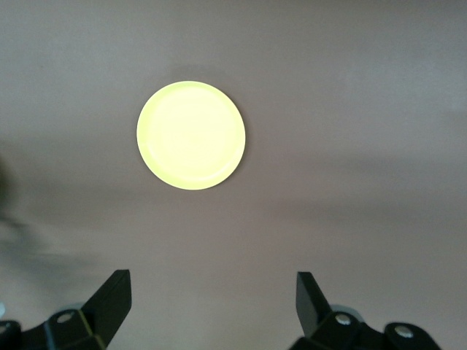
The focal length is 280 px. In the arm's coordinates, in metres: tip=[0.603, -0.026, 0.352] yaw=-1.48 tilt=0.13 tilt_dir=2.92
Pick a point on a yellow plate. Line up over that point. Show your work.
Yellow plate: pixel (190, 130)
Going straight down, the gripper lands at: (234, 165)
Error right in the image: about -0.076 m
Error up in the image: about 0.059 m
Image right, in the arm's axes = (cos(yaw), sin(yaw)) = (cos(-1.48), sin(-1.48)) = (0.091, -0.996)
Image up, in the arm's axes = (-sin(yaw), cos(yaw)) = (0.996, 0.091)
Move = error right * image right + error up * image up = -0.076 * (0.091, -0.996) + 0.059 * (0.996, 0.091) = (0.052, 0.081) m
New position = tip + move = (0.603, -0.026) + (0.052, 0.081) = (0.655, 0.055) m
Distance to move = sqrt(0.052^2 + 0.081^2) = 0.096 m
Lined up to begin with (within 0.02 m)? 0.096 >= 0.02, so no
